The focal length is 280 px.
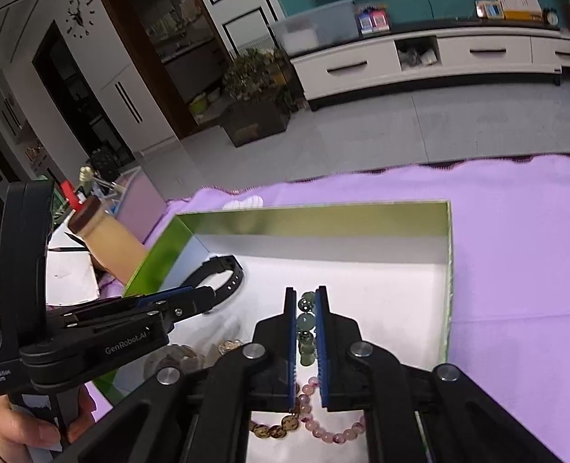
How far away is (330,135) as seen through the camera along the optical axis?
1.39 metres

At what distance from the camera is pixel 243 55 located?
1.58 meters

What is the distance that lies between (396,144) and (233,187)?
82.0 cm

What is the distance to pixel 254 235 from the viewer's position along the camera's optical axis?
27.5 centimetres

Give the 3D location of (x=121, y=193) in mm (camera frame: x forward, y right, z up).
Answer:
(432, -290, 64)

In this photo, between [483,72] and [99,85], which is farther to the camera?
[99,85]

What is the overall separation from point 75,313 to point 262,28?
78.95 inches

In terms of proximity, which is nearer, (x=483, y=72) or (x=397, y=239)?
(x=397, y=239)

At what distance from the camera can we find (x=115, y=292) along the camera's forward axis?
386 millimetres

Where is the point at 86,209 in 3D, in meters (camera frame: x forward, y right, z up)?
(0.301, -0.263, 0.026)

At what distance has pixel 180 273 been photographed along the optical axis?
0.31 metres

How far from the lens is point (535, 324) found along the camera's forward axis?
5.39 inches

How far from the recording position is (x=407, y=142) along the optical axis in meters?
1.10

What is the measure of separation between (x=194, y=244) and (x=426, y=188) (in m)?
0.28

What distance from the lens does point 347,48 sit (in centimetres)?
127.4

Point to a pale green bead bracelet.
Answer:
(305, 329)

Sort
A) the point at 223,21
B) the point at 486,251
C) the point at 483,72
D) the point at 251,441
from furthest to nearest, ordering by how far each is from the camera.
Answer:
the point at 223,21
the point at 483,72
the point at 486,251
the point at 251,441

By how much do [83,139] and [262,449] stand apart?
4.24 metres
